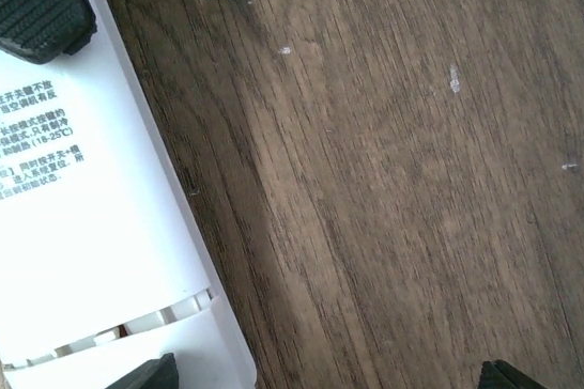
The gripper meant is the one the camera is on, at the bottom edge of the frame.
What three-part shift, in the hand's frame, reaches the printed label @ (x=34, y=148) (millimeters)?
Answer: Left by 66 millimetres; up by 51 millimetres; forward by 18 millimetres
